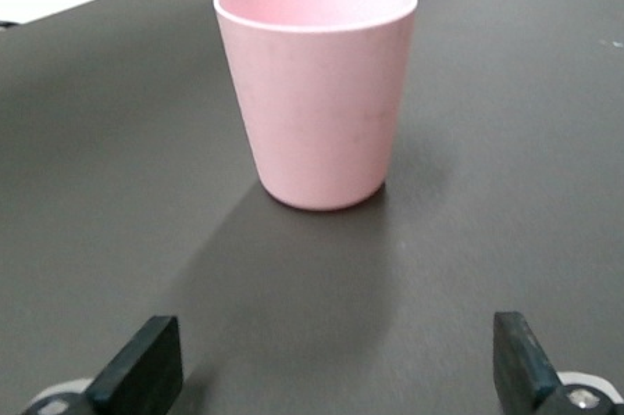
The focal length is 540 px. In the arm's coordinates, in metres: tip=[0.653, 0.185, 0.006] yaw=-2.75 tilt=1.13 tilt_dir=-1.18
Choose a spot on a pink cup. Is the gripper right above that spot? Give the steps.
Pink cup: at (316, 40)
Where the gripper would land: (340, 355)
Gap right in the picture: about -0.007 m
Gap up in the picture: about 0.058 m
Picture right, in the arm's axes = (cos(yaw), sin(yaw)) = (cos(-2.75), sin(-2.75)) = (-0.924, -0.382)
Picture up, in the arm's axes = (-sin(yaw), cos(yaw)) = (0.382, -0.924)
Move = gap right * picture right + gap up * picture up = -0.007 * (-0.924, -0.382) + 0.058 * (0.382, -0.924) = (0.029, -0.051) m
Goal = tip + move = (0.653, 0.185) + (0.029, -0.051) = (0.682, 0.134) m
Length of the move = sqrt(0.029^2 + (-0.051)^2) = 0.059 m
Lined up (within 0.02 m)? 0.059 >= 0.02, so no
